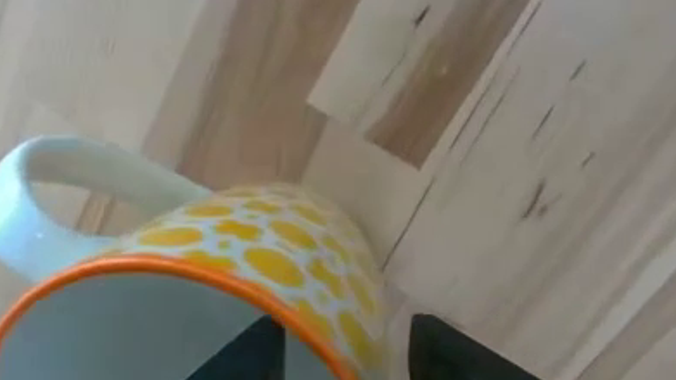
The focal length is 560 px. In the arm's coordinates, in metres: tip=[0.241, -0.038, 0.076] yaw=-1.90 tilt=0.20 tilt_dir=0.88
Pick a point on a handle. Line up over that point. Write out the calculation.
Handle: pixel (35, 246)
Going straight down, the gripper lands at: (354, 340)
Gap right in the picture ≈ -0.063 m
Gap up in the picture ≈ 0.018 m
Picture right, in the arm's axes = (cos(yaw), sin(yaw)) = (cos(-1.90), sin(-1.90)) = (-0.323, -0.946)
Picture up, in the arm's axes = (-sin(yaw), cos(yaw)) = (0.946, -0.323)
Move = gap right × picture right + gap up × picture up = -0.063 × (-0.323, -0.946) + 0.018 × (0.946, -0.323) = (0.037, 0.054) m
Goal = tip + move = (0.241, -0.038) + (0.037, 0.054) = (0.278, 0.016) m
Length of the move = √(0.037² + 0.054²) = 0.065 m
Lined up to begin with (within 0.02 m)? 0.065 ≥ 0.02, so no
